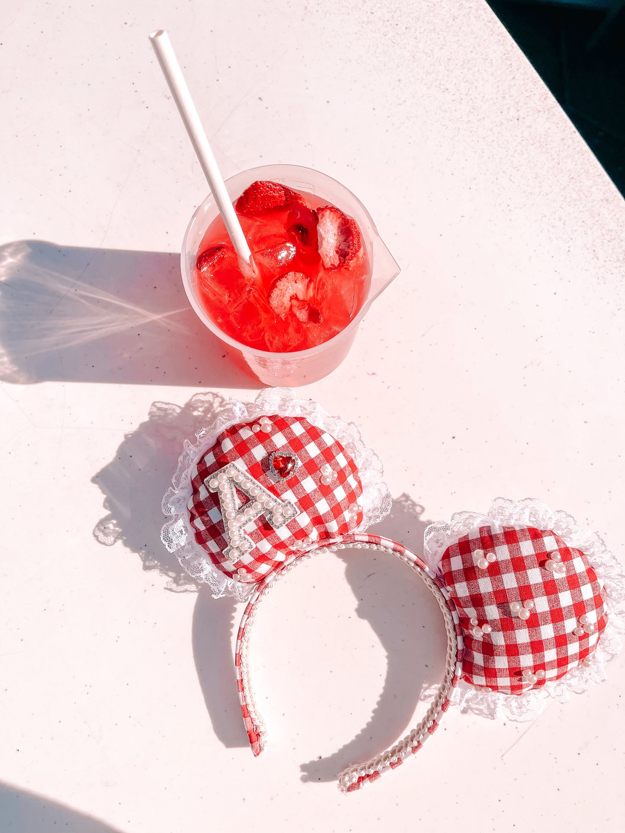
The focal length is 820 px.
Q: Compute the depth of point (501, 227) in camera coordinates. (in centimetres)
A: 51.6
Q: How far away from the viewer does point (483, 548) sit? (in centimetres)
A: 44.5
Q: Depth estimate for the red drink at (285, 272), please. (in centimetres)
A: 43.3
Q: ok so the white paper straw and the sliced strawberry at (337, 237), which one is further away from the camera in this shot
A: sliced strawberry
Q: Tell which is farther away: point (485, 152) or the clear plastic cup at (338, 343).
A: point (485, 152)
